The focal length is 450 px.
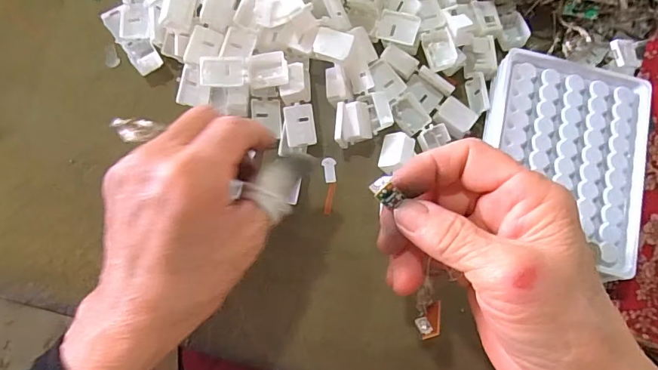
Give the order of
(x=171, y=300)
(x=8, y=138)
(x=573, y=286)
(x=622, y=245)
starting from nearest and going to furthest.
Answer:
(x=573, y=286), (x=171, y=300), (x=622, y=245), (x=8, y=138)

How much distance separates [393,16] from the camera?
301mm

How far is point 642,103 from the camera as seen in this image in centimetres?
28.4

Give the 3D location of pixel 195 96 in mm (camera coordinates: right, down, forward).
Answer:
(-87, -58, 290)

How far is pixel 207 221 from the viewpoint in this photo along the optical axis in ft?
0.654

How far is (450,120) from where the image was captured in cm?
30.2

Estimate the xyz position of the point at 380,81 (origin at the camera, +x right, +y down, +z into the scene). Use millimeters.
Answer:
(35, -70, 305)

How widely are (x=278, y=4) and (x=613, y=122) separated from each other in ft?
0.731

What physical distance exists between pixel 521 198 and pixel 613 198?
4.80 inches

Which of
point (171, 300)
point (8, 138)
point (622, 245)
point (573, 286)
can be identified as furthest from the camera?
point (8, 138)

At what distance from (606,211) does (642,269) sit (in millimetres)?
52

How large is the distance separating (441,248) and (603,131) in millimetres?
162

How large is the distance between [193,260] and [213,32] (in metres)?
0.167

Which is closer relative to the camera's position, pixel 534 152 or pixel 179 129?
pixel 179 129

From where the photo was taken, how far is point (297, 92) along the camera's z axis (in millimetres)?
286

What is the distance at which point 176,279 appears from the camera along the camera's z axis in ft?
0.641

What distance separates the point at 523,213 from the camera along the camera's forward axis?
0.188 meters

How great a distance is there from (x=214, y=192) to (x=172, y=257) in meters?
0.033

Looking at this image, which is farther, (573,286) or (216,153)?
(216,153)

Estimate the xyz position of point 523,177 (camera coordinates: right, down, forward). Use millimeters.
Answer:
(84, -3, 192)

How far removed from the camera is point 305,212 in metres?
0.293

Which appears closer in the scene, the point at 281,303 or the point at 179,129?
the point at 179,129

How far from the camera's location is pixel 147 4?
312 mm
